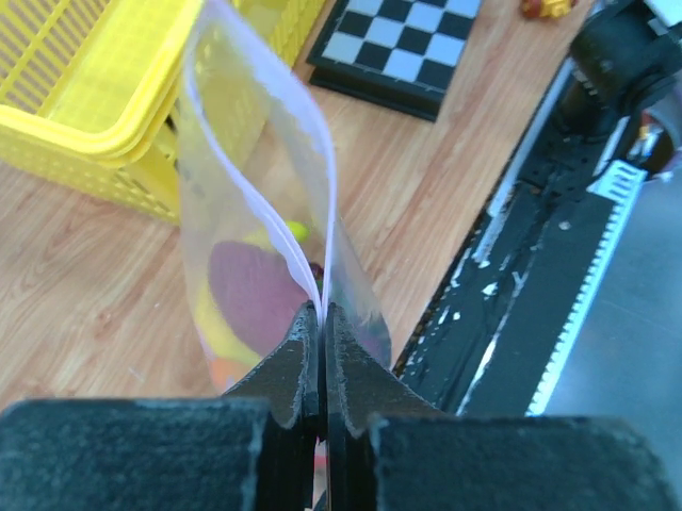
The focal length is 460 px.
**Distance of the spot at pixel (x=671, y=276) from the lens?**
463 mm

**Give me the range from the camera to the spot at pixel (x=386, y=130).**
523 mm

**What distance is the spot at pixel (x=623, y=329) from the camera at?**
447 mm

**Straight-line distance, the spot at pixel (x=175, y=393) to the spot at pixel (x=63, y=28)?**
434 mm

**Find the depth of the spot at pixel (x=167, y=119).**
305 mm

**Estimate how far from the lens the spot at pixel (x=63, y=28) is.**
519 mm

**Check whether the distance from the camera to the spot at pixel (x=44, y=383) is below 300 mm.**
no

